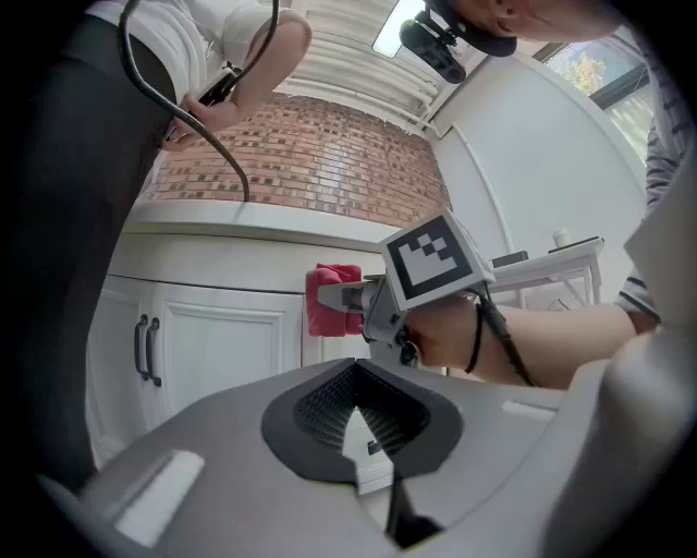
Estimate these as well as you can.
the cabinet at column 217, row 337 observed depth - 22.6 centimetres
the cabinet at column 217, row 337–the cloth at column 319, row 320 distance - 18.8 centimetres
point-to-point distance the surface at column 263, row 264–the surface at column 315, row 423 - 26.7 centimetres
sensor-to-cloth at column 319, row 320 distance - 22.1 centimetres
